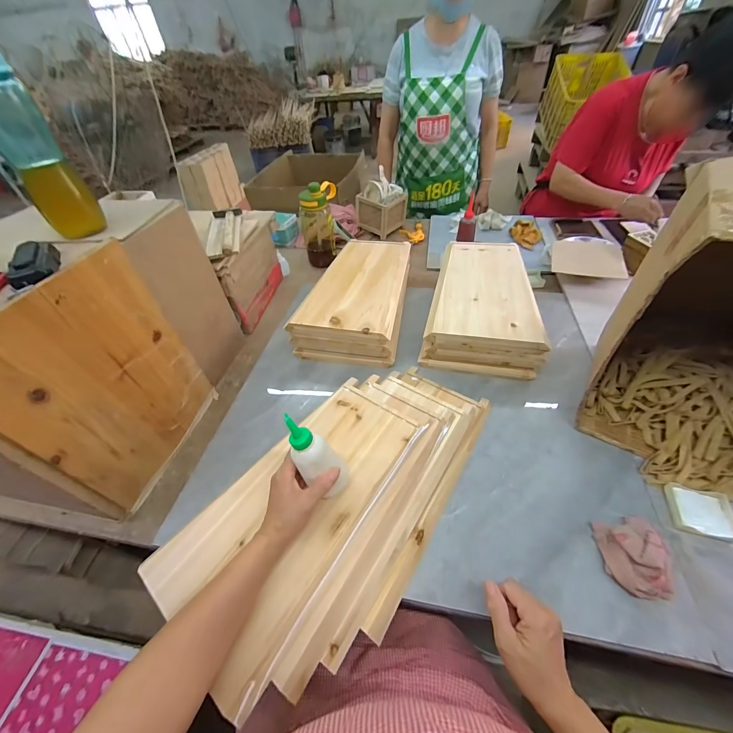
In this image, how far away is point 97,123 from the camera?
3.925 ft

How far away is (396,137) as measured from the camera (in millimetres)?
1344

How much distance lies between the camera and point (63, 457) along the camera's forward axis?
1.477 ft

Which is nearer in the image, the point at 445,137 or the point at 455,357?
the point at 455,357

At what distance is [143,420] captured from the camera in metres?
0.56

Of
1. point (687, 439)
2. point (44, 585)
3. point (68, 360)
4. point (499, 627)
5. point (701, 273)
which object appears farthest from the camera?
point (44, 585)

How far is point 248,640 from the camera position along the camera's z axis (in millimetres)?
377

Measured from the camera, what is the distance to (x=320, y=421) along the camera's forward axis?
58.5cm

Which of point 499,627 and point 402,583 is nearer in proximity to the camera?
point 499,627

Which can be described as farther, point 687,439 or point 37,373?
point 687,439

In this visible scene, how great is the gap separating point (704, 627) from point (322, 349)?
742 millimetres

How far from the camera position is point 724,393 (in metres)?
0.53

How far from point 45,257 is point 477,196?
4.871 ft

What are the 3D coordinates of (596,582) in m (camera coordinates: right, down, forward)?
(0.323, 0.303, 0.449)

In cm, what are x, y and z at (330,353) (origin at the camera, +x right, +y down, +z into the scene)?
(-8.8, -3.2, 76.8)

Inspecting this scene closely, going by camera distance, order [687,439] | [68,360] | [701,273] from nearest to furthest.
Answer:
[68,360], [687,439], [701,273]

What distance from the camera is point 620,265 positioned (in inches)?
34.34

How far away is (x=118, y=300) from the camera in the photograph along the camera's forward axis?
50.4cm

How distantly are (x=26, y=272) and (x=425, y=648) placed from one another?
77.1 cm

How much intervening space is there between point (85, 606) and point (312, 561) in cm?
112.0

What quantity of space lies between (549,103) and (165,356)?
8.992 feet

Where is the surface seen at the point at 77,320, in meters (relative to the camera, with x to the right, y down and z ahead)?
(-0.408, -0.064, 0.448)

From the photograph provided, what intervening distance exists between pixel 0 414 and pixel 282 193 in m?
1.36
